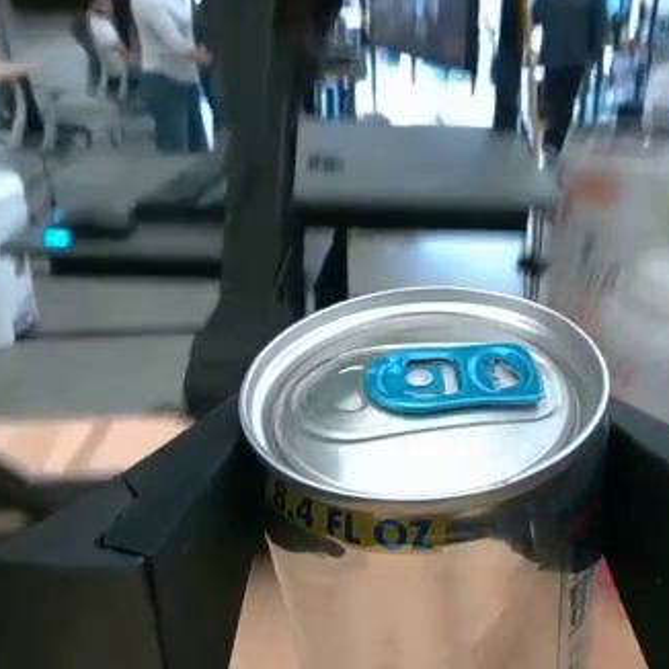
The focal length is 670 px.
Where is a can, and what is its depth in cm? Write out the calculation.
Position in the image: (423, 395)
Edge pixels: (269, 478), (602, 478)
Size in the image = 602 - 269 = 333 px
Real size ≈ 4.2 cm
Depth = focal length · real size / size in the image = 670 · 4.2 / 333 = 8.5 cm
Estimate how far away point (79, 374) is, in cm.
236.0
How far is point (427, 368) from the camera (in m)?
0.10
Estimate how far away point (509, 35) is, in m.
1.13
